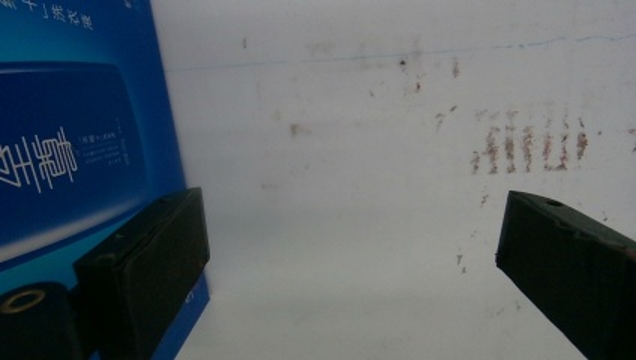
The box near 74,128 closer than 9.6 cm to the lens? no
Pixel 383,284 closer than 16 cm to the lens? no
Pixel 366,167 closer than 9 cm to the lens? no
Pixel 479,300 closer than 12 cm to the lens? no
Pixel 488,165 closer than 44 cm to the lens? yes
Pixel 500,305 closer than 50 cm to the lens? yes
